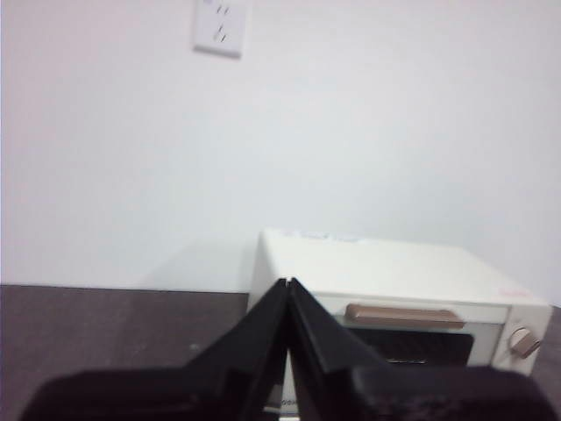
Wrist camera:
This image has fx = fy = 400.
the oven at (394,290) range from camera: 487 millimetres
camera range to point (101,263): 756 millimetres
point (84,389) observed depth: 54 millimetres
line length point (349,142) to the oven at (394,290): 388 millimetres
